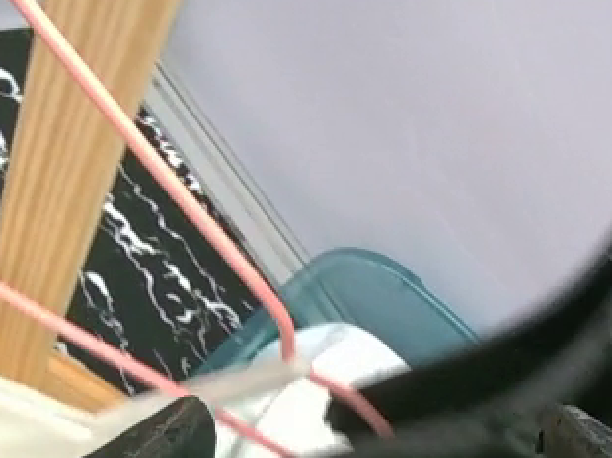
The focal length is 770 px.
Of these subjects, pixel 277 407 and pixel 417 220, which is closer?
pixel 277 407

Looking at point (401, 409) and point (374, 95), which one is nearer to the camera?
point (401, 409)

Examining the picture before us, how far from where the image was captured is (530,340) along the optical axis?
0.728 ft

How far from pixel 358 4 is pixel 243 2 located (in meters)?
0.148

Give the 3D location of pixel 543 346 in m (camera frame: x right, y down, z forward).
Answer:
(0.070, 0.034, 0.219)

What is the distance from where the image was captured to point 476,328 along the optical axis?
28.23 inches

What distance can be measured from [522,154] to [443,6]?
138mm

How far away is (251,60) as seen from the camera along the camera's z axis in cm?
82.7

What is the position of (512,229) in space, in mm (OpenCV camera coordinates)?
(180, 1, 660)

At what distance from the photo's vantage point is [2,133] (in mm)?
726

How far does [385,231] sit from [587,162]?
0.226 meters

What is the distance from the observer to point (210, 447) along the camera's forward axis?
0.144 metres

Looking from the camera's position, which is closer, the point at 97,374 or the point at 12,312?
the point at 12,312

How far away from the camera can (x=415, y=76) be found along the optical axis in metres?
0.689

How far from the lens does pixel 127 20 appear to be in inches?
12.61

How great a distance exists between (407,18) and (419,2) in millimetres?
19

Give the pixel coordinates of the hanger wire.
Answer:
(135, 141)

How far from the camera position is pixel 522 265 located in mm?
663
